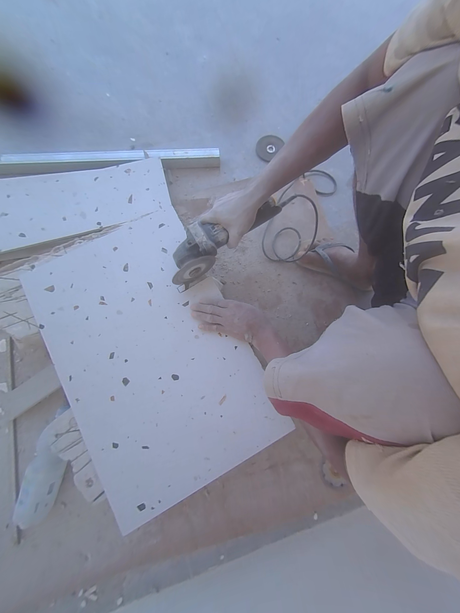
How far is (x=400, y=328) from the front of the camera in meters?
0.16

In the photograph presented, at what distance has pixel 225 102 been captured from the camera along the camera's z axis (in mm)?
687

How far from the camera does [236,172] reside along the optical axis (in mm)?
650

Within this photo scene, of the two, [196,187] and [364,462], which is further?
[196,187]

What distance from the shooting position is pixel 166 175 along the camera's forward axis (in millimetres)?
636

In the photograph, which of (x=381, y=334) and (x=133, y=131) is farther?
(x=133, y=131)

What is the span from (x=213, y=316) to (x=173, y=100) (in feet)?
2.53

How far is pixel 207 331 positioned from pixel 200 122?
71.4cm

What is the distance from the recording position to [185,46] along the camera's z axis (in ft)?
2.39

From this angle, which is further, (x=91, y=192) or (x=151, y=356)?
(x=91, y=192)

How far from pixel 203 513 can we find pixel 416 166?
75.1cm

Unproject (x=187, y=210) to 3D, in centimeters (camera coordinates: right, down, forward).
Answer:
(-13.1, -29.8, 62.0)

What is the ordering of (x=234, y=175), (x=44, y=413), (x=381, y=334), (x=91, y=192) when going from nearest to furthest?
(x=381, y=334) → (x=44, y=413) → (x=91, y=192) → (x=234, y=175)

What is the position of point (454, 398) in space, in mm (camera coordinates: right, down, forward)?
(139, 57, 124)

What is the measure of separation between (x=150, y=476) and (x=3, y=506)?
426 millimetres

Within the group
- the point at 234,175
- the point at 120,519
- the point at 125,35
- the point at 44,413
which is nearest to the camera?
the point at 120,519

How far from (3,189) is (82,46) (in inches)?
25.45

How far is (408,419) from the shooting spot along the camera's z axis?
13.9 cm

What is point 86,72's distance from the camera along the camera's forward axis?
2.376 ft

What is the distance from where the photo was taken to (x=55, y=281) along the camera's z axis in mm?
465

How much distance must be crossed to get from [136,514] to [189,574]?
0.25m

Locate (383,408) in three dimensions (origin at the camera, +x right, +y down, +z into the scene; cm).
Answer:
(11.2, 7.4, 14.5)

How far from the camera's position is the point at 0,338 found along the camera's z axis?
0.55 metres
